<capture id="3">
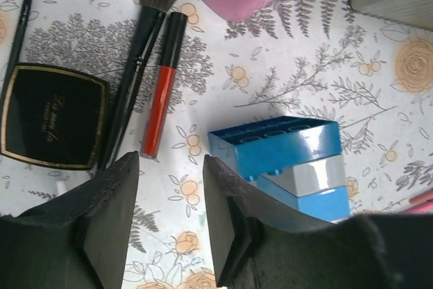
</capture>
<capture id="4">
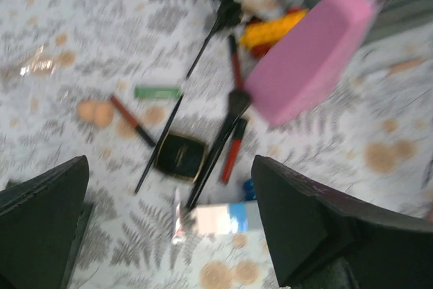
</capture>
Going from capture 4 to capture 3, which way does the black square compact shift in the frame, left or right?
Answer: Left
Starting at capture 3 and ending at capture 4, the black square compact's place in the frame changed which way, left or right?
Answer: Right
